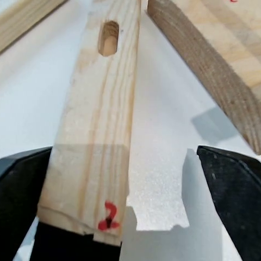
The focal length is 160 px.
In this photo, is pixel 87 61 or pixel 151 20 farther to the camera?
pixel 151 20

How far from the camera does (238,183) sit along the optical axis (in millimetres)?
64

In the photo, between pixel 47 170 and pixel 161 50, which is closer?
pixel 47 170

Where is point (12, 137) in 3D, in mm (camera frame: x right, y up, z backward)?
(-70, -4, -97)

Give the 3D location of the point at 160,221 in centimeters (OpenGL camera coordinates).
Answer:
(1.6, -4.8, -8.5)

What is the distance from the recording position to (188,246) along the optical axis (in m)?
0.08

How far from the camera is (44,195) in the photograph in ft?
0.20

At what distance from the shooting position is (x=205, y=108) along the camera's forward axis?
0.11m

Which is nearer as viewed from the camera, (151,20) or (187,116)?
(187,116)

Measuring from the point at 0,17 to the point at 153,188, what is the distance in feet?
0.47

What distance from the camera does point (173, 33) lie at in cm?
12.9

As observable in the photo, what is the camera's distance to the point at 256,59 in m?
0.10

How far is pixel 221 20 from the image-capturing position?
11.2 cm

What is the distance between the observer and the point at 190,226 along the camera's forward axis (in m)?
0.09

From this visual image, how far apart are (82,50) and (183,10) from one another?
7.3cm

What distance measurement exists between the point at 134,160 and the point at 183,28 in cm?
9.5

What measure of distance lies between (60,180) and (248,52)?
0.400ft

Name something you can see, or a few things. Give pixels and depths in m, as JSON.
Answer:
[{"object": "leg", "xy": [97, 125], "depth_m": 0.075}]
